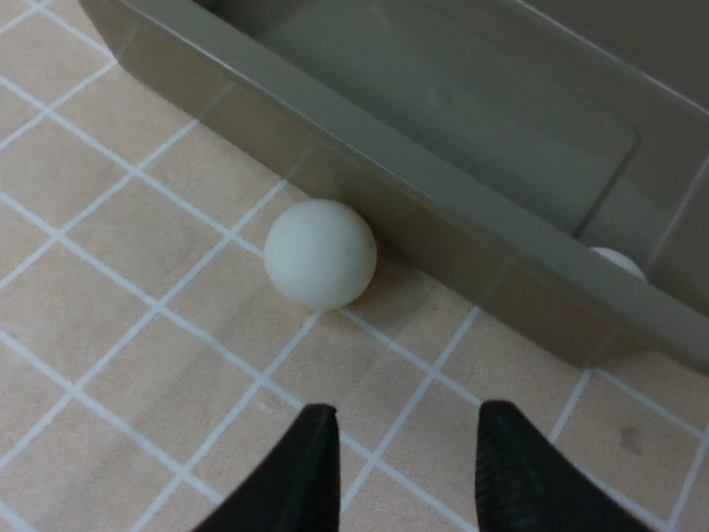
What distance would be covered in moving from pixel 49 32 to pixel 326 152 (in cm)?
16.1

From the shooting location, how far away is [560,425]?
24.3 centimetres

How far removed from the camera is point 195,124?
29.3 cm

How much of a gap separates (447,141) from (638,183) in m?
0.09

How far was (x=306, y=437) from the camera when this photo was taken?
100 mm

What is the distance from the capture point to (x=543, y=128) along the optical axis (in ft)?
0.99

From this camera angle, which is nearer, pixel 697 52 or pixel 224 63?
pixel 224 63

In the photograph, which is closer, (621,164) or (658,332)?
(658,332)

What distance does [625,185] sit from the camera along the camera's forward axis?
0.969 ft

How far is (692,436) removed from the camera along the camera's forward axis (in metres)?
0.25

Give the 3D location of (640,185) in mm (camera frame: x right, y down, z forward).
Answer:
(129, -36, 297)

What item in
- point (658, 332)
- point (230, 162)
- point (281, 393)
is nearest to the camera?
point (658, 332)

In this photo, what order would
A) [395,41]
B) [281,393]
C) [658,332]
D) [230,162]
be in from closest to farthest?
1. [658,332]
2. [281,393]
3. [230,162]
4. [395,41]

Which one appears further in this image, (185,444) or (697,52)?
(697,52)

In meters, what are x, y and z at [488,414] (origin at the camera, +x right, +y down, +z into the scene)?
(0.022, 0.024, 0.108)

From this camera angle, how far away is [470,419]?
24.0 centimetres

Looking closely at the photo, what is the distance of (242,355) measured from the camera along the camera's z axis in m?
0.24

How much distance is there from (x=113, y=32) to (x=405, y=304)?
0.15 metres

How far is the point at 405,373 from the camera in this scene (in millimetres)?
246

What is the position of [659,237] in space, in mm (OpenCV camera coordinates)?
(131, -12, 283)

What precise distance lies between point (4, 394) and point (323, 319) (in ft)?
0.35

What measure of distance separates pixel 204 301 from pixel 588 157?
18.0 cm

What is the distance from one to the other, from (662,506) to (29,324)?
9.06 inches
